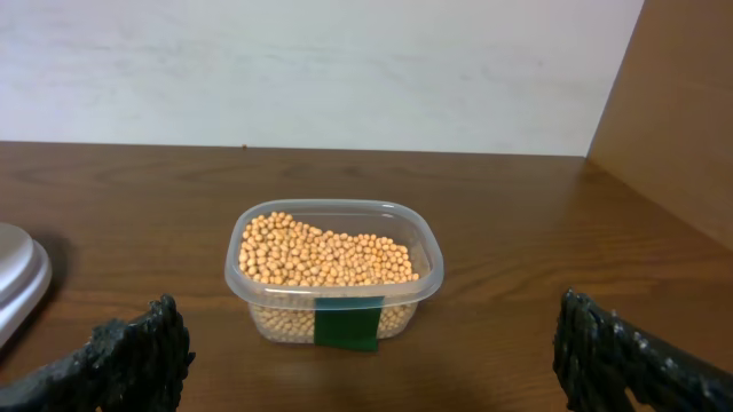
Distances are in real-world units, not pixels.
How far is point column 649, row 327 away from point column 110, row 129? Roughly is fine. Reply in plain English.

The distance separating point column 649, row 327 and point column 110, row 129 is roughly 70 centimetres.

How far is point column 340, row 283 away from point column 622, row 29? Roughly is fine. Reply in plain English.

The distance separating point column 340, row 283 and point column 622, row 29 is roughly 64 centimetres.

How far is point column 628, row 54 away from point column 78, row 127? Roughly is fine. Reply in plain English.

The distance separating point column 628, row 54 and point column 78, row 127 is roughly 87 centimetres.

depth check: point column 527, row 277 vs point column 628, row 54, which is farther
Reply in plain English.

In terms of distance to the camera, between point column 527, row 277 and point column 628, row 54 the larger belongs to point column 628, row 54.

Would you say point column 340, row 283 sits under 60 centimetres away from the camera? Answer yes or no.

Yes

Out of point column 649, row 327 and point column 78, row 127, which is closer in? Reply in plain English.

Out of point column 649, row 327 and point column 78, row 127, closest to the camera is point column 649, row 327.

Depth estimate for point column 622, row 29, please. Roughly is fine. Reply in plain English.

The z-distance from the camera to point column 622, row 29 is 60 centimetres.

